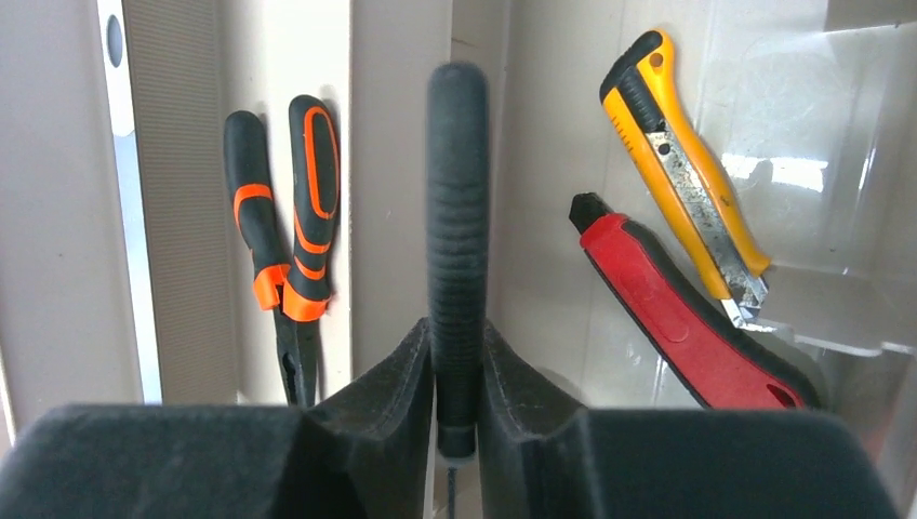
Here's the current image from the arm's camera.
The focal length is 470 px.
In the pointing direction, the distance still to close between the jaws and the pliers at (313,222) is 59 millimeters.
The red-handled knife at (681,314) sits 220 millimeters from the camera.
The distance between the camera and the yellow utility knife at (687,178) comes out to 213 millimeters.
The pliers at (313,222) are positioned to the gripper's left.
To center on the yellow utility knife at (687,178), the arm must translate right.
